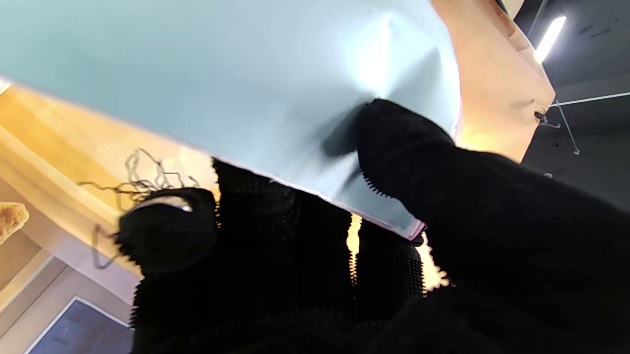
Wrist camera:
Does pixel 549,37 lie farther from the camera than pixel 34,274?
Yes.
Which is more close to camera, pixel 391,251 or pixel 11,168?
Pixel 391,251.
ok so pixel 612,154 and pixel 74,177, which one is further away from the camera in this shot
Pixel 612,154.
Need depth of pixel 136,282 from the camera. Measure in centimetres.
Around 41.1 cm.
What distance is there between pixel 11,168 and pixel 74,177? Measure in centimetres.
Around 7.6 cm.
